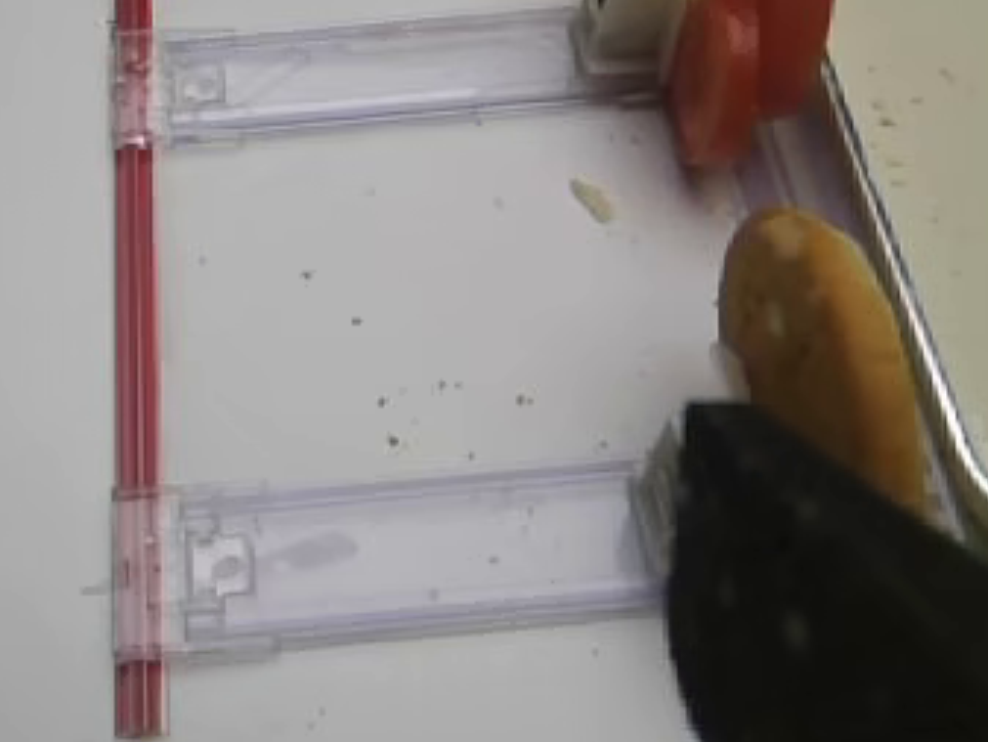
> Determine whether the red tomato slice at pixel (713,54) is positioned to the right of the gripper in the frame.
yep
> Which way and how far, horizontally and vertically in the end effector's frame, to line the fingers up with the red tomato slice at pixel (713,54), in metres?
0.105 metres right, then 0.029 metres down
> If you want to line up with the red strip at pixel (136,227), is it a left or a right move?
left
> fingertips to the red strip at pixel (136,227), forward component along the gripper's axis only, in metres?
about 0.252 metres
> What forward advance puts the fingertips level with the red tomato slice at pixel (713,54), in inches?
about 9.0 inches
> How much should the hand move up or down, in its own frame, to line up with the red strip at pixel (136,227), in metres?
0.084 metres down
